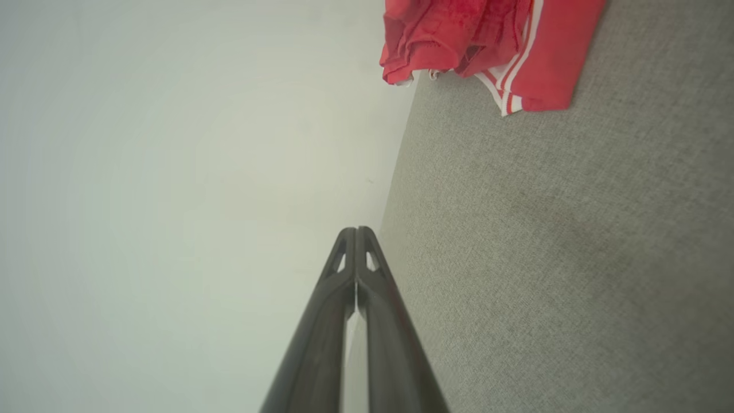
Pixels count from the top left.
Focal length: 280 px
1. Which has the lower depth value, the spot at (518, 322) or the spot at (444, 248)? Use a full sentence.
The nearer to the camera, of the spot at (518, 322) and the spot at (444, 248), is the spot at (518, 322).
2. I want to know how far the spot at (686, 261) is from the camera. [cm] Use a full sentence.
The range from the camera to the spot at (686, 261) is 9.7 centimeters.
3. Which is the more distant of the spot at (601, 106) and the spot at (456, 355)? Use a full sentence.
When the spot at (601, 106) and the spot at (456, 355) are compared by camera distance, the farther is the spot at (456, 355).
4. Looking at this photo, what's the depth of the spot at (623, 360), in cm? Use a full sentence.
The spot at (623, 360) sits 11.3 centimeters from the camera.
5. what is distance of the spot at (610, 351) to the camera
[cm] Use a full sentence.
In this image, the depth of the spot at (610, 351) is roughly 11.8 centimeters.
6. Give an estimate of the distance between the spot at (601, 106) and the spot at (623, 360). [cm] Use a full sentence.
The spot at (601, 106) and the spot at (623, 360) are 11.6 centimeters apart.
